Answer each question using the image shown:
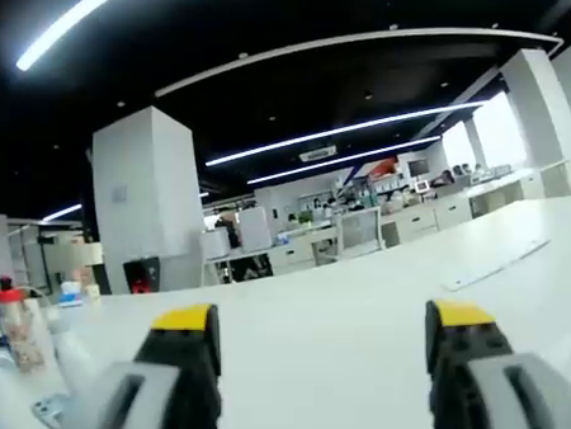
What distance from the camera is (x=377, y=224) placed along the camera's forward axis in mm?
2207

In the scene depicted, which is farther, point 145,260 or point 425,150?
point 425,150

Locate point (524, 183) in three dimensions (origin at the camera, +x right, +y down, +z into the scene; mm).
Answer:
(2504, -240, 1971)

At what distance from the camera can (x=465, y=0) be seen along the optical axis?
1.732 m

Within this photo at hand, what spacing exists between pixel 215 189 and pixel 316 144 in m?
2.133

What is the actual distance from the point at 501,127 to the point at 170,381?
20.614 ft

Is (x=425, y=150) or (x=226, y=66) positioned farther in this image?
(x=425, y=150)

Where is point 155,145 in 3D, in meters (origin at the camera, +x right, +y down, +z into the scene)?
(-1.479, -0.721, 2.680)

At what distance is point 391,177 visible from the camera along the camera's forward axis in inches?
179.39

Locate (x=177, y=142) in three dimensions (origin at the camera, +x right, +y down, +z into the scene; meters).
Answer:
(-1.424, -0.879, 3.175)

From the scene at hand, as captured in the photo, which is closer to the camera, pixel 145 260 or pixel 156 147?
pixel 145 260

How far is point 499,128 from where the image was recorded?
13.506ft

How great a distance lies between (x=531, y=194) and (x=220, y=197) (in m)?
5.042

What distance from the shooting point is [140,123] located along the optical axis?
2671mm

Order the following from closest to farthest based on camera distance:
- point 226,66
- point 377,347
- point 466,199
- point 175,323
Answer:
1. point 175,323
2. point 377,347
3. point 466,199
4. point 226,66

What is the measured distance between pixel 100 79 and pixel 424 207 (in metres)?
3.575

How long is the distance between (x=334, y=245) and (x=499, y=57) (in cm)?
402.7

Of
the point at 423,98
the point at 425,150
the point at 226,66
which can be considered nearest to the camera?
the point at 226,66

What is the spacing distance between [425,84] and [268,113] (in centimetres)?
263.5

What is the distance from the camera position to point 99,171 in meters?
2.755

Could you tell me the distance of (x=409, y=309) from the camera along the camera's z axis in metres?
0.412

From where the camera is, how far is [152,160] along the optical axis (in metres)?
2.624

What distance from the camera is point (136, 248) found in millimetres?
2623
